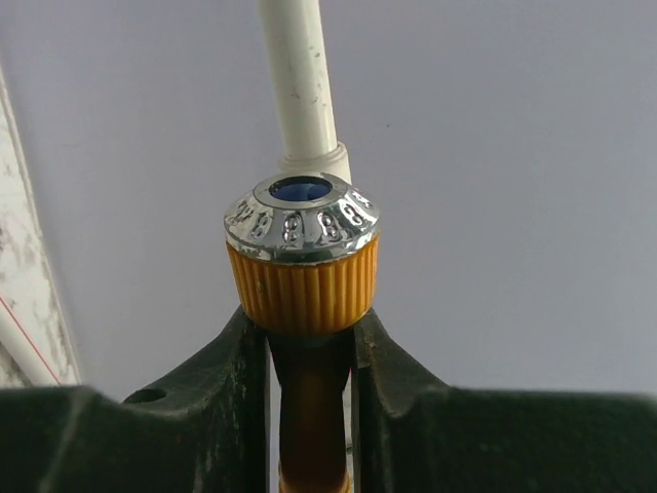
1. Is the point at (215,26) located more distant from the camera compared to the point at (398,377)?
Yes
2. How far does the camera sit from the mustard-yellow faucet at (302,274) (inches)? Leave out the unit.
3.8
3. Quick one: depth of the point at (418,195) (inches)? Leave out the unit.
24.2
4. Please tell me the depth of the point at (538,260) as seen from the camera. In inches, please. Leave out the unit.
24.8
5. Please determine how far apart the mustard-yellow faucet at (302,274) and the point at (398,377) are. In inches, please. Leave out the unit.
1.2
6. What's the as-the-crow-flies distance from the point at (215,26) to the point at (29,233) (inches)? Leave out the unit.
14.3
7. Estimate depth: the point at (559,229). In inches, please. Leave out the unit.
24.5
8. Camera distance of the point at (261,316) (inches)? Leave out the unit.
4.2
